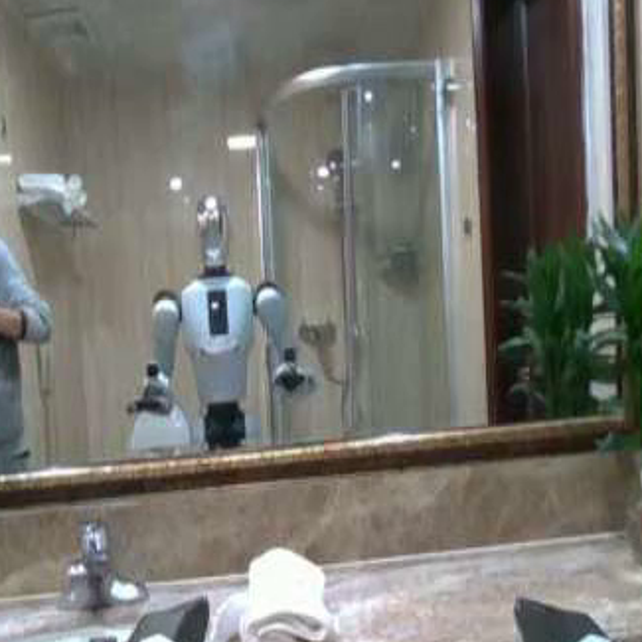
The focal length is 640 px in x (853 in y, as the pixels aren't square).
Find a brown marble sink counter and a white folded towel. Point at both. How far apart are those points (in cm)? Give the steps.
Brown marble sink counter: at (482, 611), depth ≈ 92.9 cm
White folded towel: at (283, 603), depth ≈ 84.8 cm
Difference across the image ≈ 28.6 cm
Depth difference = 92.9 - 84.8 = 8.1 cm
Distance = √(difference across the image² + depth difference²) = √(28.6² + 8.1²) = 29.7 cm
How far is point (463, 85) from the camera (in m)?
2.466
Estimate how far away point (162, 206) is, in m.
3.276
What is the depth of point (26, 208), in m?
2.712
